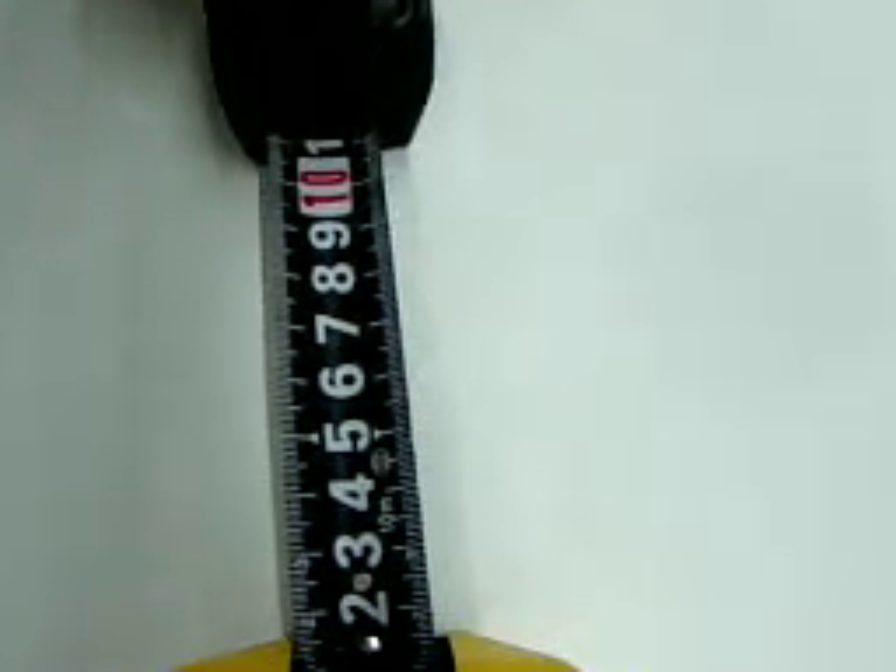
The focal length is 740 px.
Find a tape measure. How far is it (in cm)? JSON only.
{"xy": [358, 603], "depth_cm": 11.5}
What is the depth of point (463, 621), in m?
0.12
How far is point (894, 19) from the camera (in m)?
0.17
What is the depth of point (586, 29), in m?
0.17
